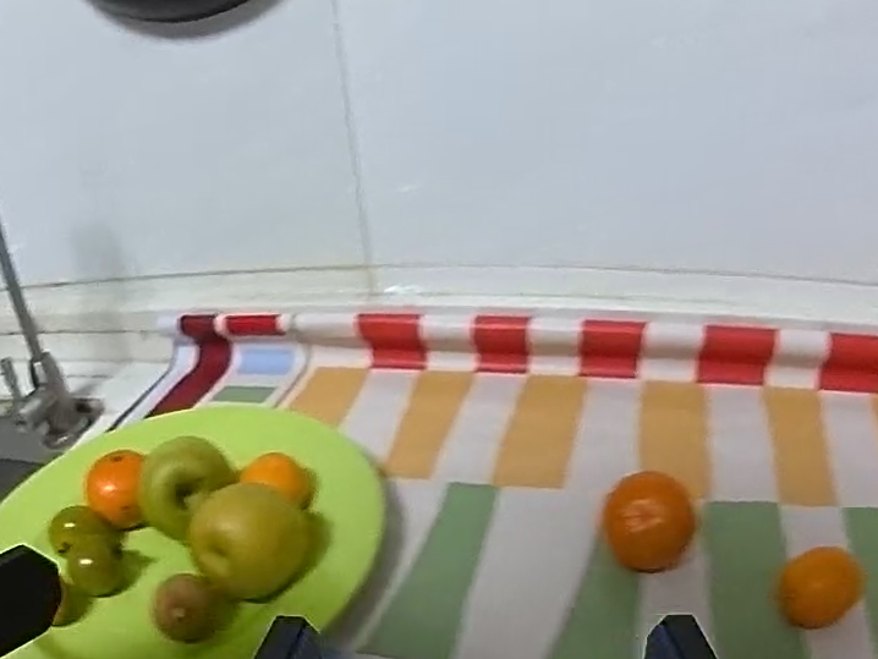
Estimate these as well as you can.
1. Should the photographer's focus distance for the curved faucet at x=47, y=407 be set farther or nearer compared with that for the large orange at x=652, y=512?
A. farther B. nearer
A
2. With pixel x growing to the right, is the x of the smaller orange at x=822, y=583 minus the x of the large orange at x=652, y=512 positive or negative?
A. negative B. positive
B
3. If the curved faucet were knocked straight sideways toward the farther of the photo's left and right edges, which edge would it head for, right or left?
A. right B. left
A
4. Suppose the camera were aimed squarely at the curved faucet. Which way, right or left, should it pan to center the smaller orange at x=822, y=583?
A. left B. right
B
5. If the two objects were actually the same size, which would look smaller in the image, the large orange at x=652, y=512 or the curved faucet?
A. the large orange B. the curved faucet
B
